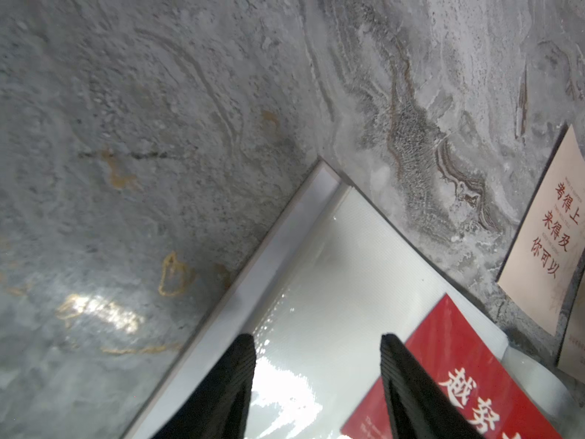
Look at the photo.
### How far is the red card at column 462, row 369 from the end of the gripper fingers?
A) 4.0 centimeters
B) 6.7 centimeters
C) 11.2 centimeters
C

